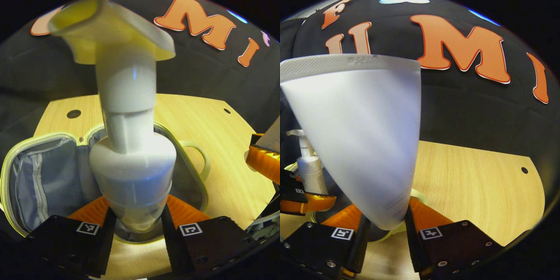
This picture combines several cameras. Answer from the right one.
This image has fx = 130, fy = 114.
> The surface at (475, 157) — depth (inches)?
21.9in
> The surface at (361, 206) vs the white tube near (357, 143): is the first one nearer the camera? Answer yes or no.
no
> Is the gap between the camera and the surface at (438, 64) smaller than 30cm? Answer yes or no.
no
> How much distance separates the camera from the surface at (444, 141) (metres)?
0.622m
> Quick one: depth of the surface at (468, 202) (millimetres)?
343mm
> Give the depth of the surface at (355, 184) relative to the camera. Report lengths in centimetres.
5.3cm
